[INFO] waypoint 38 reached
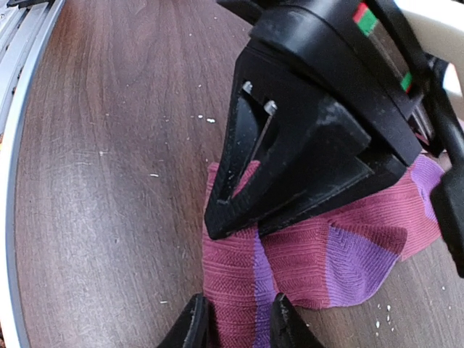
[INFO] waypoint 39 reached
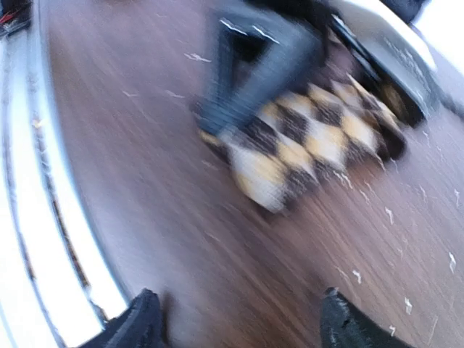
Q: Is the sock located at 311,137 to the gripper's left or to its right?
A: right
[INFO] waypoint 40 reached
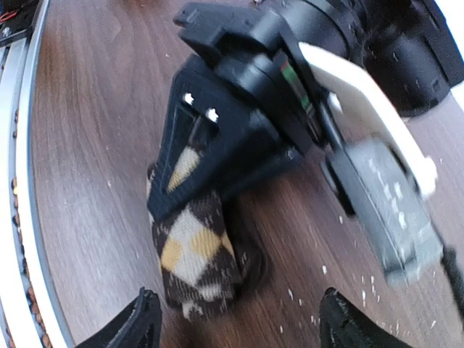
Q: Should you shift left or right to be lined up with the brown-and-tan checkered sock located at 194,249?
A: left
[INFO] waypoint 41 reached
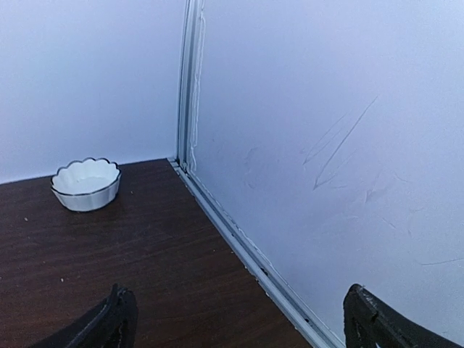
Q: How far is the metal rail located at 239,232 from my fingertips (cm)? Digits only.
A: 32.2
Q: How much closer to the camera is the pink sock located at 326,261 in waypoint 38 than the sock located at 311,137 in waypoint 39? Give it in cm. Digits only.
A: 3.6
